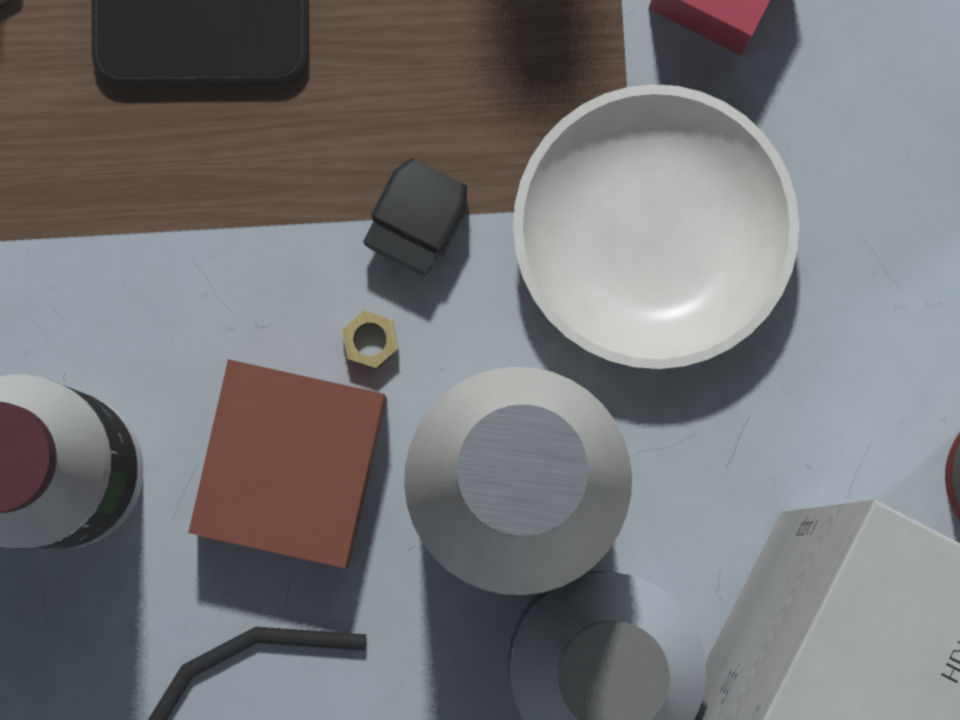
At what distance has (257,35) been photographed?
83.8 cm

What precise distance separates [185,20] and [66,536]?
178 millimetres

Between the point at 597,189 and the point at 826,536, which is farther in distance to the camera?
the point at 597,189

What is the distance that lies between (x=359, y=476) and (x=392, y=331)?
0.163 feet

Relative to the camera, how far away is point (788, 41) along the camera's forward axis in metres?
0.845

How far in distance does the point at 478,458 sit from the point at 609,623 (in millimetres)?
126

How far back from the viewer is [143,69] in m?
0.837

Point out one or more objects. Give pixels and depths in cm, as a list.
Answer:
- block [288, 464]: 81.1 cm
- bottle [518, 480]: 60.5 cm

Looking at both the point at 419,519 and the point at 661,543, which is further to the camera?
the point at 661,543

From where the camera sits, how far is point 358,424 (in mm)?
812

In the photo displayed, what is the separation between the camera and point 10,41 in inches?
33.31

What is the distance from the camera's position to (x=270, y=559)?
83.4 cm

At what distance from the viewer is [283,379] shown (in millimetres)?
813

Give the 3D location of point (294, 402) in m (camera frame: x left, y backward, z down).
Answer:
(0.057, -0.812, 0.013)

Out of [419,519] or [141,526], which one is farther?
[141,526]

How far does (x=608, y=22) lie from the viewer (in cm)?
84.6

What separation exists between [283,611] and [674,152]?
19.0 centimetres

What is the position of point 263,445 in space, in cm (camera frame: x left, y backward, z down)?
(6.6, -81.1, 2.6)
